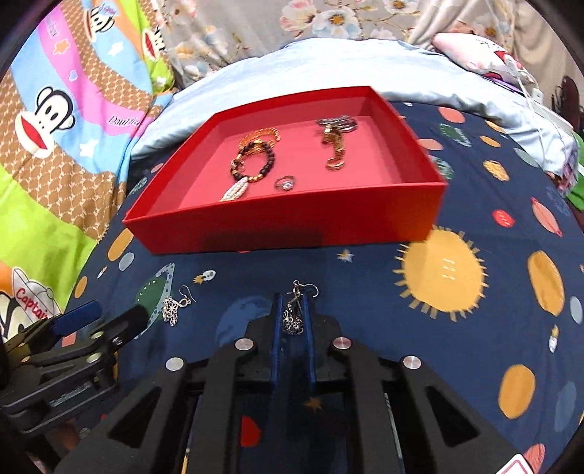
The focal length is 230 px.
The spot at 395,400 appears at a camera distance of 61 mm.
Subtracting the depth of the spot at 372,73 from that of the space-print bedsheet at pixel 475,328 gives -266 mm.
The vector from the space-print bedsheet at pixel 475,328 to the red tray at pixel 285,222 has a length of 138 mm.
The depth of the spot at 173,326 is 144 mm.
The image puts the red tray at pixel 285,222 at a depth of 139 mm.
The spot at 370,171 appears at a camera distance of 199 mm.
